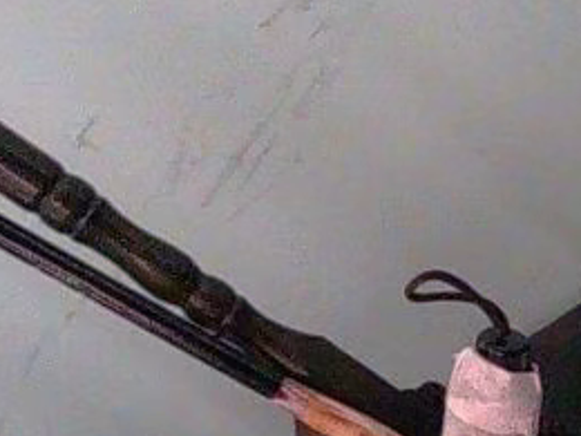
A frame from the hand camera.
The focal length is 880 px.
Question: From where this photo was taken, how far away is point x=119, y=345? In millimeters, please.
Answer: Point x=119, y=345 sits about 507 mm away.

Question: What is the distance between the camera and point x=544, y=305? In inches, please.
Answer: Somewhere near 15.8 in.

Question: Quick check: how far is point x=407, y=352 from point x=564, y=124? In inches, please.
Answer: Estimated: 6.2 in.

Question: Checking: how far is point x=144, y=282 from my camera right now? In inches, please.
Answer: About 8.4 in from the camera.

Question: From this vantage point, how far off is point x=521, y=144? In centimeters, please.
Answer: Close to 35.2 cm.

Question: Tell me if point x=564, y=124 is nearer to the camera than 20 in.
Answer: Yes.

